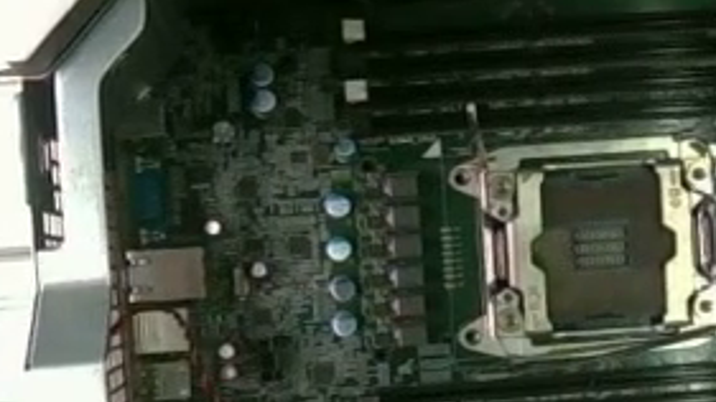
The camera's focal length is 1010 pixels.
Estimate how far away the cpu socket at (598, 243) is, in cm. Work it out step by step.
Physical size ~ 7.3 cm
Edge pixels: (592, 141), (605, 349)
Apparent size = sqrt((605 - 592)**2 + (349 - 141)**2) = 208 px
Depth = focal length * physical size / apparent size = 1010 * 7.3 / 208 = 35.4 cm
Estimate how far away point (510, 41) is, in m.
0.347
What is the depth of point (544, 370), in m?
0.353
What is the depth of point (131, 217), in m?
0.335
